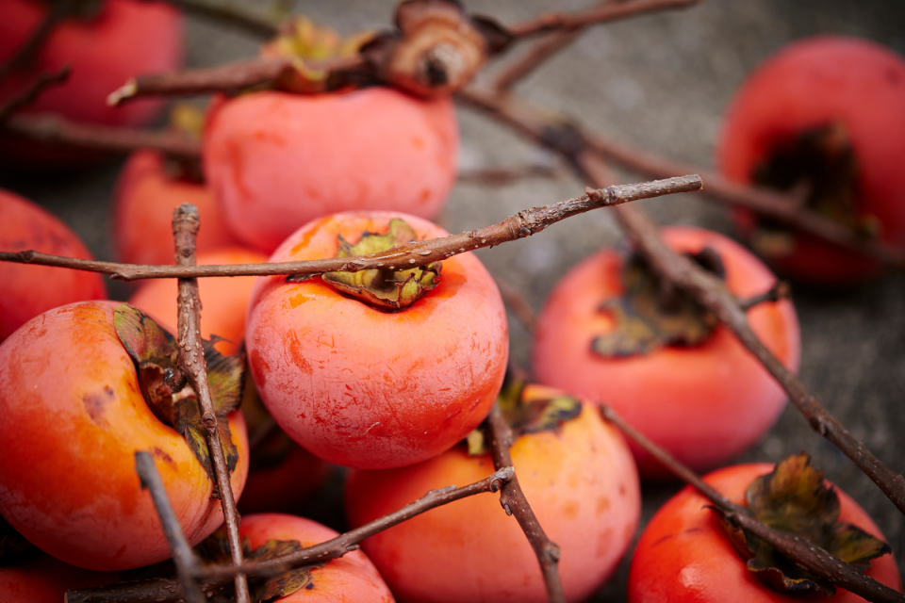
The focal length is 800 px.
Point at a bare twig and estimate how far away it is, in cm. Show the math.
Position in the image: (240, 77)
Endpoints: (108, 96), (370, 66)
Size in the image = sqrt((370 - 108)^2 + (96 - 66)^2) = 264 px
Real size ≈ 7.2 cm
Distance = focal length * real size / size in the image = 800 * 7.2 / 264 = 21.8 cm
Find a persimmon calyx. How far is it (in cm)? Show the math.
Position in the image: (804, 519)
Endpoints: (748, 487), (863, 570)
Size in the image = sqrt((863 - 748)^2 + (570 - 487)^2) = 142 px
Real size ≈ 3.4 cm
Distance = focal length * real size / size in the image = 800 * 3.4 / 142 = 19.2 cm
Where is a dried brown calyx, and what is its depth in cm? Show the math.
Position in the image: (177, 388)
Endpoints: (119, 307), (238, 458)
Size in the image = sqrt((238 - 119)^2 + (458 - 307)^2) = 192 px
Real size ≈ 4.1 cm
Distance = focal length * real size / size in the image = 800 * 4.1 / 192 = 17.1 cm
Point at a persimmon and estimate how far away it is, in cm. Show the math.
Position in the image: (668, 376)
Endpoints: (542, 312), (783, 393)
Size in the image = sqrt((783 - 542)^2 + (393 - 312)^2) = 254 px
Real size ≈ 7.7 cm
Distance = focal length * real size / size in the image = 800 * 7.7 / 254 = 24.3 cm
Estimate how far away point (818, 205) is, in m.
0.300
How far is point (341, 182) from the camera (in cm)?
20.7
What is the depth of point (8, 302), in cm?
19.0
